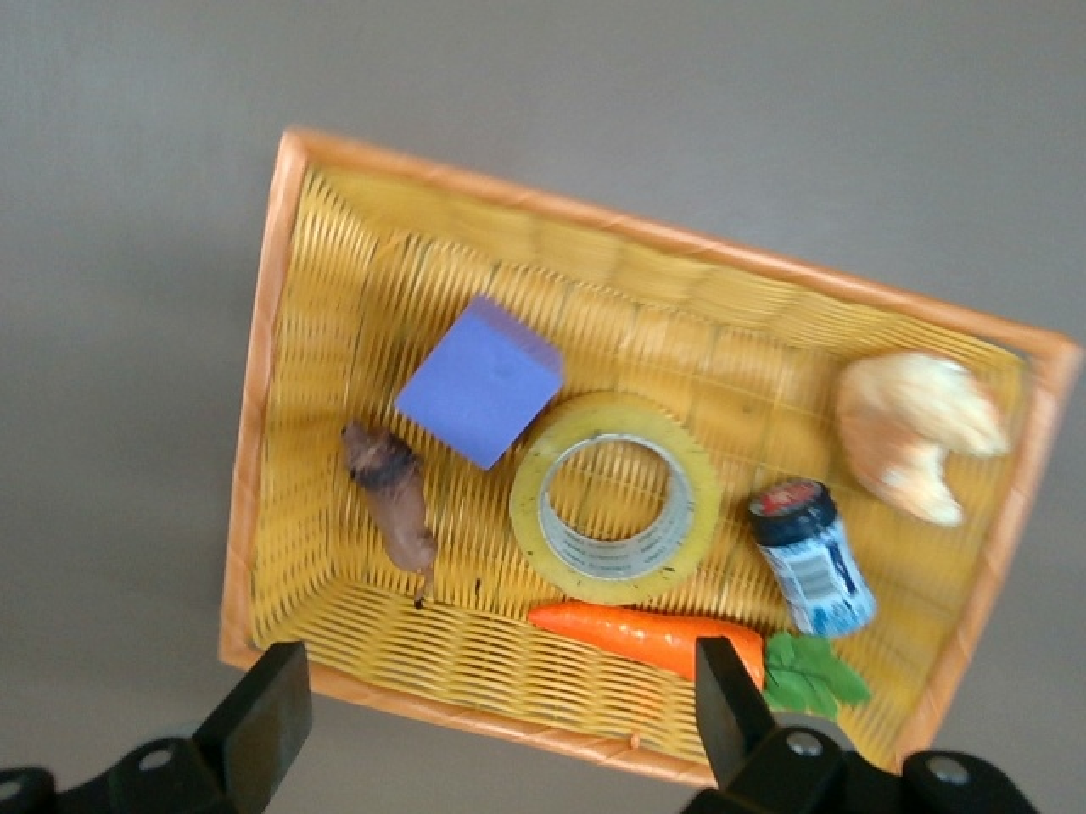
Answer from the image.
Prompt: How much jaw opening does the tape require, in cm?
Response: 11.2 cm.

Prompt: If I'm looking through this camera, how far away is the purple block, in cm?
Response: 32.2 cm.

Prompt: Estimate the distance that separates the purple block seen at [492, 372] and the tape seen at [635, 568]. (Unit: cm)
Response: 13.9 cm.

